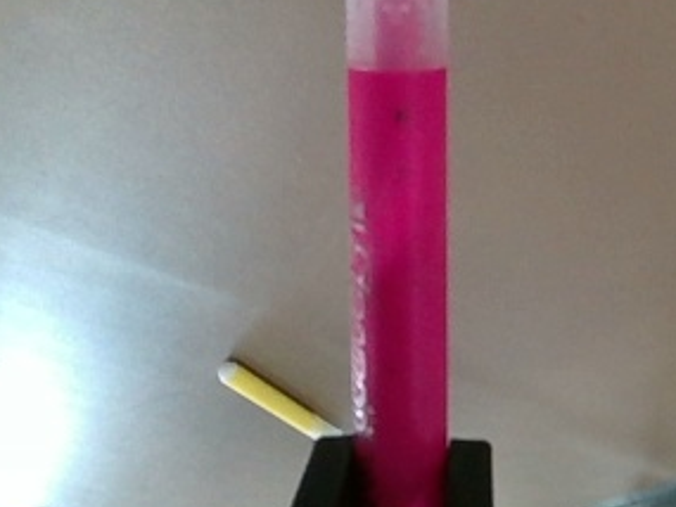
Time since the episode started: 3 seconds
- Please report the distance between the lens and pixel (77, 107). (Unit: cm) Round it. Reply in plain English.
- It's roughly 44 centimeters from the lens.
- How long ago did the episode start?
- The episode started 3 seconds ago.
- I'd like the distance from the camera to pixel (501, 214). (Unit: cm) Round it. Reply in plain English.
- Roughly 43 centimeters.
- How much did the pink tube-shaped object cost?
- Can't tell from the photo.
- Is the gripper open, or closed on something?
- The gripper looks closed around a tube-shaped object.
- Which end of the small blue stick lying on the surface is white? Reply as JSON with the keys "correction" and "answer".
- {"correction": "The small stick is yellow, not blue.", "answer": "Its upper-left end is white."}
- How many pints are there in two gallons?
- 16 pints
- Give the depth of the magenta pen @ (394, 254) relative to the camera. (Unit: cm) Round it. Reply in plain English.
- It's roughly 13 centimeters from the lens.
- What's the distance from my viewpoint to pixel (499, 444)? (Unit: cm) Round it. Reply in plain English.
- Roughly 71 centimeters.
